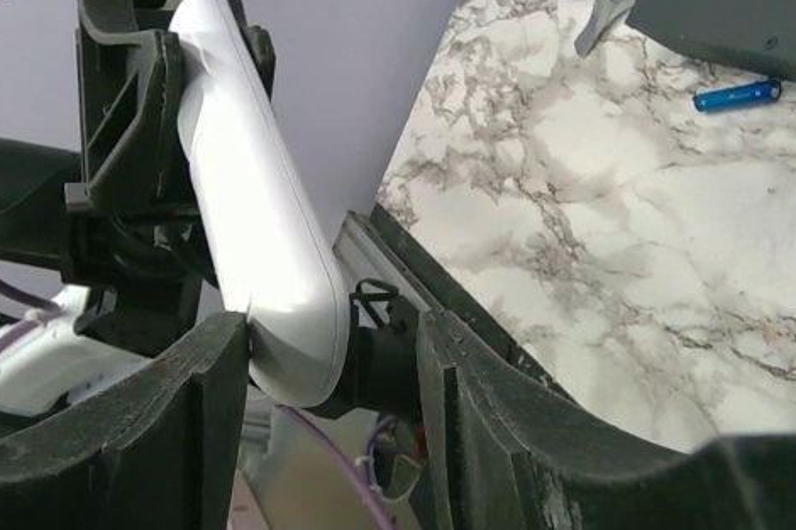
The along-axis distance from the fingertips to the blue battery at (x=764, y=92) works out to 18.0cm.
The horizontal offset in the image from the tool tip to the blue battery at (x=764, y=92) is 20.5cm right.
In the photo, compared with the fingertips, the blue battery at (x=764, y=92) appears higher.
